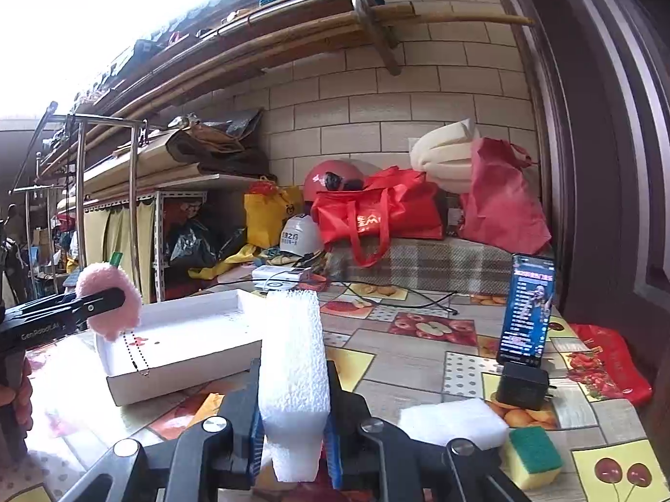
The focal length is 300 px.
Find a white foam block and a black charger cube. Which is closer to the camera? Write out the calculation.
White foam block: at (292, 370), depth ≈ 9.1 cm
Black charger cube: at (524, 385), depth ≈ 25.6 cm
Depths: 9.1 < 25.6
Closer: white foam block
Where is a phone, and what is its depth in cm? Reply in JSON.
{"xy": [532, 282], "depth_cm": 32.6}
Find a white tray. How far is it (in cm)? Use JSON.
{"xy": [198, 339], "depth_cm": 47.6}
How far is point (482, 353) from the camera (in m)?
0.402
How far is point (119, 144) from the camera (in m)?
1.635
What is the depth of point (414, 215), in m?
0.799
